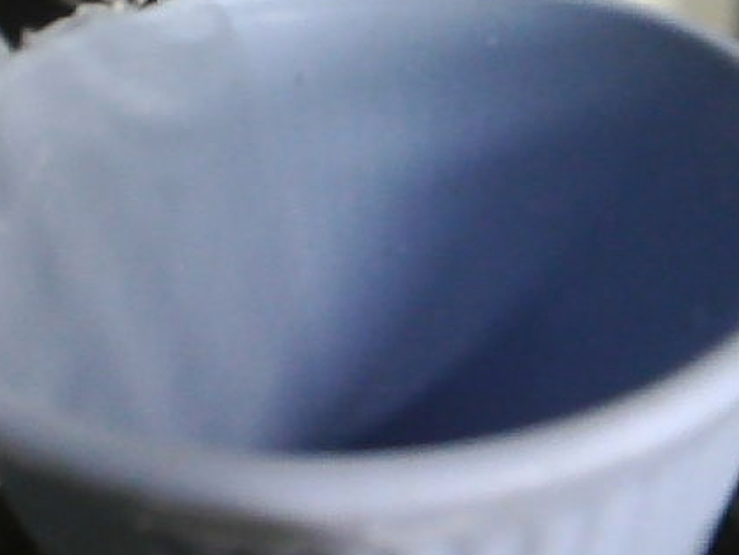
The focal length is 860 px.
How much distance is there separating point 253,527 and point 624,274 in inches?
2.75

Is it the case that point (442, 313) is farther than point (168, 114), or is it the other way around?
point (442, 313)

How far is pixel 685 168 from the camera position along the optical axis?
9.8cm

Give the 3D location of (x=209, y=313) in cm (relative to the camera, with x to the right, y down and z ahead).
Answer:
(-2.3, 0.5, 12.3)

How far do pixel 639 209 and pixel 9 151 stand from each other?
7.3cm

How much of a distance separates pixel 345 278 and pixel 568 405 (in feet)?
0.125

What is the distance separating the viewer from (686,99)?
97 millimetres

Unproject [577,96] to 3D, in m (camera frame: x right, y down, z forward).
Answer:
(0.027, -0.023, 0.110)

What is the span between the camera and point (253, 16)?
109mm

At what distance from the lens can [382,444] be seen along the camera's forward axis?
0.146 meters

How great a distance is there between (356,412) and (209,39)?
0.065 meters

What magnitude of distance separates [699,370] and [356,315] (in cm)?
8.0

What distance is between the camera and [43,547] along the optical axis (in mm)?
74

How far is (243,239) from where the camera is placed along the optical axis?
123mm

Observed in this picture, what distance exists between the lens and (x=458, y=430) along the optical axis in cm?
14.1

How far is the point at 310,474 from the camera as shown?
53 mm

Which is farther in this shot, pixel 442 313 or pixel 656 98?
pixel 442 313

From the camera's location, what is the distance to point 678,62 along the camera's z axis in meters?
0.097

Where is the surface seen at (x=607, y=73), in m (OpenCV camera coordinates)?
(0.029, -0.025, 0.106)

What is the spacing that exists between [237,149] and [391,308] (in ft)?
0.120
